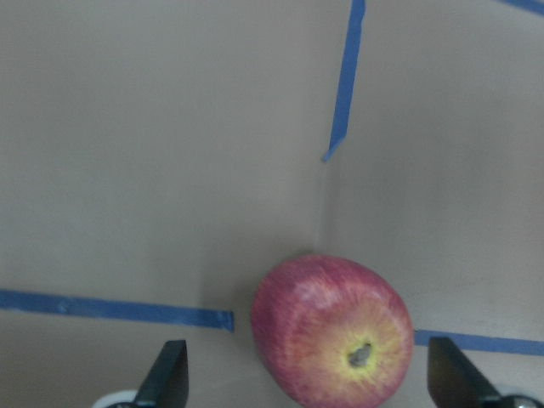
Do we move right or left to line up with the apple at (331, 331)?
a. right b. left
a
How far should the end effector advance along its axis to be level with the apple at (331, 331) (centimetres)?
1.1cm
